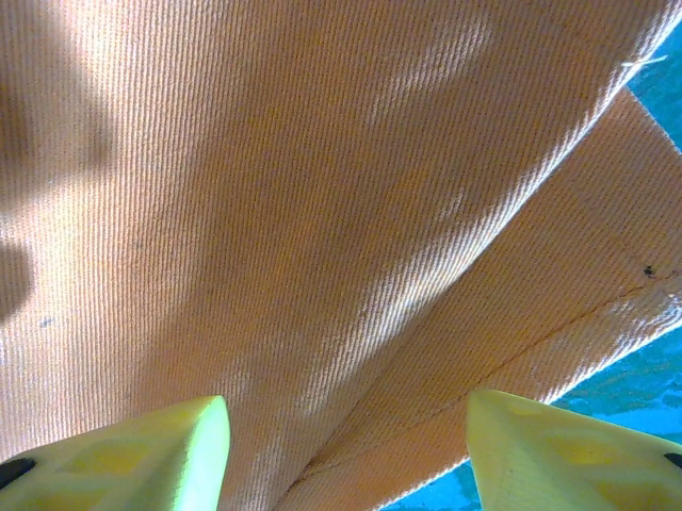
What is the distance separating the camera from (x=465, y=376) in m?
0.116

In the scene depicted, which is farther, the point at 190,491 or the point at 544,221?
the point at 544,221

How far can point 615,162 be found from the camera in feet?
0.323

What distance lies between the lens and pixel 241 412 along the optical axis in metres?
0.131

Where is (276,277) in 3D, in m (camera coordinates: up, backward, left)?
(-0.006, -0.121, 0.019)

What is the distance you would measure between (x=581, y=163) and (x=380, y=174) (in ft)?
0.162

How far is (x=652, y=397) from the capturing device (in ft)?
0.363

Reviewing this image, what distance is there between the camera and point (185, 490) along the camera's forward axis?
0.071m

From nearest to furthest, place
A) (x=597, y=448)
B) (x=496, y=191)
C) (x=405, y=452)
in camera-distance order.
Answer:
(x=597, y=448)
(x=496, y=191)
(x=405, y=452)

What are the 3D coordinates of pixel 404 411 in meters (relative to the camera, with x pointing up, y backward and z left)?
(-0.046, -0.123, -0.018)

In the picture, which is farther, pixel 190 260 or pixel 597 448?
pixel 190 260

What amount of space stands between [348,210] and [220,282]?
4.5cm

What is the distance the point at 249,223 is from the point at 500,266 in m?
0.070

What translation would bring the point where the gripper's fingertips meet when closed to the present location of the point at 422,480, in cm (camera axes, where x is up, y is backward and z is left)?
(-3.0, -2.7, -2.2)

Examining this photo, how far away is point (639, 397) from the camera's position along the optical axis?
0.366 feet

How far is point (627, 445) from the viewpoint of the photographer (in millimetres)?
65

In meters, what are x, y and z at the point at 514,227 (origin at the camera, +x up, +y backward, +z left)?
(0.008, -0.109, -0.045)

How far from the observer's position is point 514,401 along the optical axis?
0.270ft

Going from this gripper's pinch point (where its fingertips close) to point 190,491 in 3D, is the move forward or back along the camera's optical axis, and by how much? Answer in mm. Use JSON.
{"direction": "back", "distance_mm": 20}

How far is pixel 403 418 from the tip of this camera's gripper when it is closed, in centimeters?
3.6

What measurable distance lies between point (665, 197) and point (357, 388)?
0.304 ft

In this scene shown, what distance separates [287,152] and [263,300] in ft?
0.142

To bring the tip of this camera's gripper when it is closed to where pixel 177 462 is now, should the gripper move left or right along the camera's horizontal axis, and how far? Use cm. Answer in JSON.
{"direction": "left", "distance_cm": 2.8}

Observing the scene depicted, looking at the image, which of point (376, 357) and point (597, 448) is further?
point (376, 357)

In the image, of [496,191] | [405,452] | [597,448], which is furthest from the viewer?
[405,452]

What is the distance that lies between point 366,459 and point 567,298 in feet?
0.248

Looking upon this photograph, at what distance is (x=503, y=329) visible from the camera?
112 millimetres
